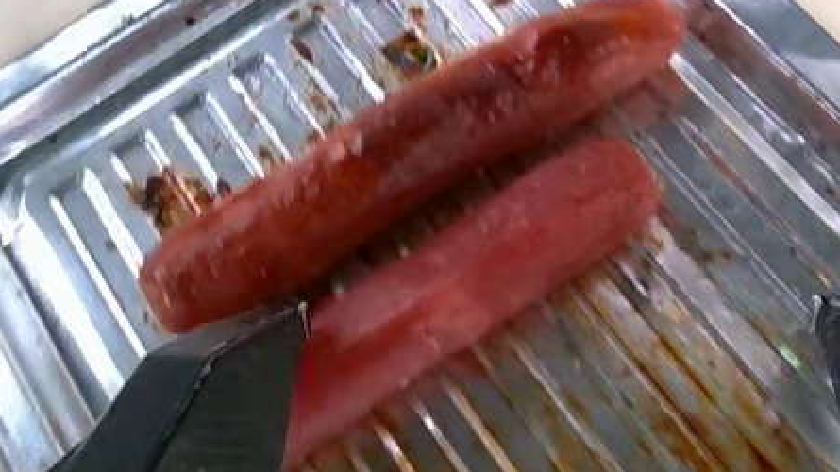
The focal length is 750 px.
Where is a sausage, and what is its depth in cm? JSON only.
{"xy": [268, 238], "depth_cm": 11.3}
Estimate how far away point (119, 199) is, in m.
0.137
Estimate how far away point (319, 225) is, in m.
0.114
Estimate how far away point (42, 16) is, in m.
0.157
